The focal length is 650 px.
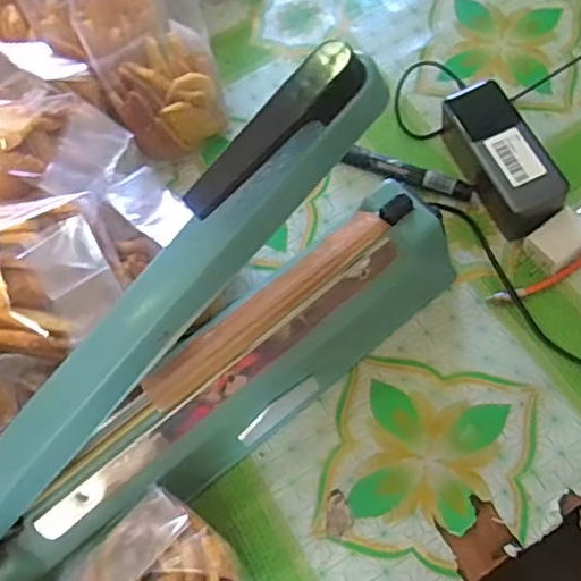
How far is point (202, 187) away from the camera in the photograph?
1.108ft

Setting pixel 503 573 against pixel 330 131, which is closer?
pixel 330 131

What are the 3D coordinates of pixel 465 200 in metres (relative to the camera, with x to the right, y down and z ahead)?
(0.159, -0.080, 0.568)

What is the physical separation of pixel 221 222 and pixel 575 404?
0.299 m

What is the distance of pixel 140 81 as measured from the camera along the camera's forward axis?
1.878 feet

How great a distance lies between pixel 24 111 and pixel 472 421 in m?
0.383

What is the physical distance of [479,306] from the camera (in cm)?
51.8

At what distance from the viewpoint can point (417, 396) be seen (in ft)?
1.613

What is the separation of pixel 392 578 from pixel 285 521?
0.086 metres

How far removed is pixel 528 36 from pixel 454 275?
271mm

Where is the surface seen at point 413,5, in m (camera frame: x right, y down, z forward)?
(0.130, -0.294, 0.669)

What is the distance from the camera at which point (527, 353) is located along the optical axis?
49.1 cm

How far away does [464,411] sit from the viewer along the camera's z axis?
0.484m

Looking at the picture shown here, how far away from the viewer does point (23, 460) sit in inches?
15.32

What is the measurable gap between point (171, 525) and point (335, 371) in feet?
0.550

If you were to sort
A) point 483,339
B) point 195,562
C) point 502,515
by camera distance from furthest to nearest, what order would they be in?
point 483,339 > point 502,515 > point 195,562

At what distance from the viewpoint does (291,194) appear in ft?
1.190

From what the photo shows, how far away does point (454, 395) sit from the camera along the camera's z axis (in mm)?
490

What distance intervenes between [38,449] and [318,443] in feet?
0.649

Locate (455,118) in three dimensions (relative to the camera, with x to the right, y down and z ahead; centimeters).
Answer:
(14.3, -14.6, 54.6)

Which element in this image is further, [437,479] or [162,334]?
[437,479]

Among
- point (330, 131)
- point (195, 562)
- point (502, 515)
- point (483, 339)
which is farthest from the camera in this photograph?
point (483, 339)
